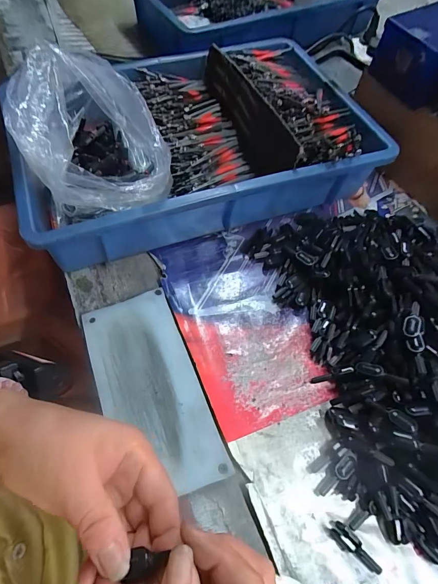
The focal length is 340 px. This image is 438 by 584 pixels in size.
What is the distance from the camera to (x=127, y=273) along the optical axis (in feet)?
1.281

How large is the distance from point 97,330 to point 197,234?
17.0 cm

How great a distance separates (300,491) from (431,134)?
43.4 cm

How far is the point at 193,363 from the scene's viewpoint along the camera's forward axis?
1.096ft

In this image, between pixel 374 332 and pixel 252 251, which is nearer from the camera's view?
pixel 374 332

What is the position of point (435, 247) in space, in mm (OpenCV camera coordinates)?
(238, -48, 396)

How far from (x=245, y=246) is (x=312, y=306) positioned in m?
0.111

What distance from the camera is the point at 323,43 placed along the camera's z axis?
0.636 metres

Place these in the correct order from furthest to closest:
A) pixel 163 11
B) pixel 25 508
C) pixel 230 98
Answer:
pixel 163 11, pixel 230 98, pixel 25 508

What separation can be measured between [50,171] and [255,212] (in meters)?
0.234

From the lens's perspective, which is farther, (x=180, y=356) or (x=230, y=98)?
(x=230, y=98)

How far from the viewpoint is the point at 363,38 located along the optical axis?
639 millimetres

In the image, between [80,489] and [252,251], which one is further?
[252,251]

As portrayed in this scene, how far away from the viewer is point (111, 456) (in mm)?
199

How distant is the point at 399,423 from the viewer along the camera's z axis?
0.299 m

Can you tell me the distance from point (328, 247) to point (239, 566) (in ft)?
1.057

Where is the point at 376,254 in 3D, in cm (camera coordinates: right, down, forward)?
(16.9, -4.0, 38.4)

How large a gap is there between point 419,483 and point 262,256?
0.867 feet

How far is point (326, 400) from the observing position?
33.6 centimetres

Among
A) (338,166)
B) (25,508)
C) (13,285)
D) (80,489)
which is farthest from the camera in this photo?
(13,285)

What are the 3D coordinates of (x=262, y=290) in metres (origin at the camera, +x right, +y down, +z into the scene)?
(0.049, 0.000, 0.397)

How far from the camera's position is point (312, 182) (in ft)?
1.330

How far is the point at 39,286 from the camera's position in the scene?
575 millimetres
